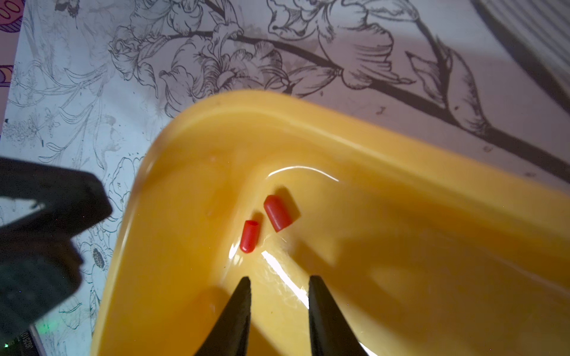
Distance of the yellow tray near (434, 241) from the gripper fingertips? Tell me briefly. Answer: About 7 cm.
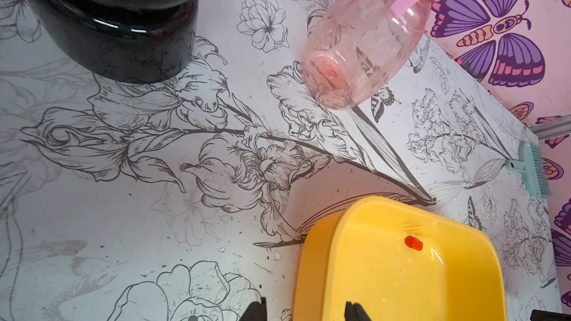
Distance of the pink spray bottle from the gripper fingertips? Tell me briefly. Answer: About 19 cm.
